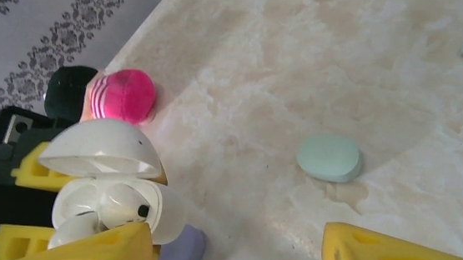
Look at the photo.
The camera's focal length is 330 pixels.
**Question:** Pushing it away from the image centre, which direction does the mint green case @ (328,157) go: right or left?
**Answer:** right

**Question:** Would you need to add to the mint green case @ (328,157)'s x-coordinate to reach the centre's x?
**Answer:** no

